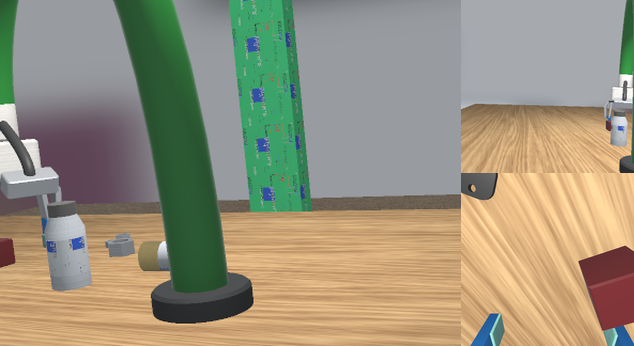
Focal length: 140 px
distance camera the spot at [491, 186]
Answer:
roughly 0.080 m
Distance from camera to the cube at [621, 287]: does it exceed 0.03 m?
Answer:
yep
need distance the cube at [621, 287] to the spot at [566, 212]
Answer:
roughly 0.052 m
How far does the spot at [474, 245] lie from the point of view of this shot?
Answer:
roughly 0.098 m
